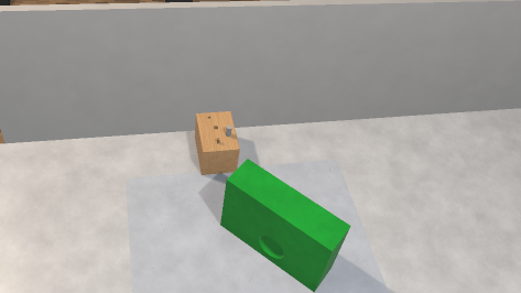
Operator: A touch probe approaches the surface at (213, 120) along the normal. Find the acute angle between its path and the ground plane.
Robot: 90°
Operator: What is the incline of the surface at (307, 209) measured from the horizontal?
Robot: 0°
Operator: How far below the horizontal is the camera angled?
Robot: 49°
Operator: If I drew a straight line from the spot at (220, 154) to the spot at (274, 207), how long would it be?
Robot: 213 millimetres
